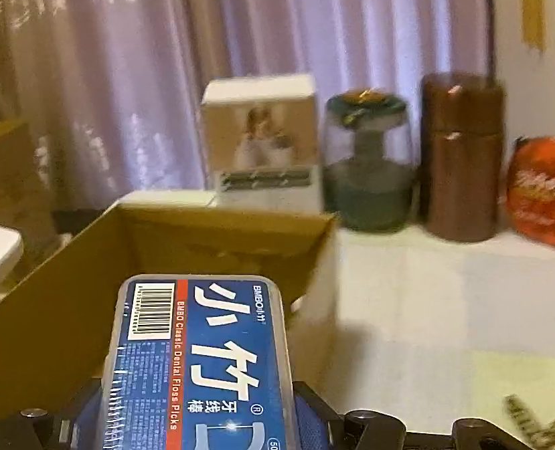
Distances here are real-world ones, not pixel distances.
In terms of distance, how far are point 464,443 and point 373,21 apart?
1433 mm

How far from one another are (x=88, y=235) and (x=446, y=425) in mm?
345

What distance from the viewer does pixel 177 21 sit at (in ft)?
4.75

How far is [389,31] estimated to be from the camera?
1.34 m

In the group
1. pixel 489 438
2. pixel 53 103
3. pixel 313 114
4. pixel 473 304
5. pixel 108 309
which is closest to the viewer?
pixel 489 438

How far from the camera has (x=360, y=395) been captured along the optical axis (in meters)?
0.40

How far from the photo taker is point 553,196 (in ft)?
1.84

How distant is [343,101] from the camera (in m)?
0.60

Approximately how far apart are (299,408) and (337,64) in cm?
143.4

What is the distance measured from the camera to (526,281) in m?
0.52

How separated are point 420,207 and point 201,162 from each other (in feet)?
3.80

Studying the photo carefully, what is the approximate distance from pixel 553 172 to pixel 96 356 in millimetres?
565

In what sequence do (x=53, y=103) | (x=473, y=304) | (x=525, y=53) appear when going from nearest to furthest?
1. (x=473, y=304)
2. (x=525, y=53)
3. (x=53, y=103)

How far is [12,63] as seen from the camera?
1619 mm

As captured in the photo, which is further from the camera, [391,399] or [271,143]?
[271,143]

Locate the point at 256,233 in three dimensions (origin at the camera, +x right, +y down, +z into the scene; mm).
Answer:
(-18, 7, 428)

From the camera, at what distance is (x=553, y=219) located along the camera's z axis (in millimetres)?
565

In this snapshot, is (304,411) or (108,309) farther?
(108,309)

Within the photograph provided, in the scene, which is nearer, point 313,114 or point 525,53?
point 313,114

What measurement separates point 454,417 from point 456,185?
0.30 m

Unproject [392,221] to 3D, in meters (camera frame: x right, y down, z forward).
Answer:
(0.147, -0.006, 0.627)

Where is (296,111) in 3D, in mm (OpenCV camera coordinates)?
(24, -131, 569)

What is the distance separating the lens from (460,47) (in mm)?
1353
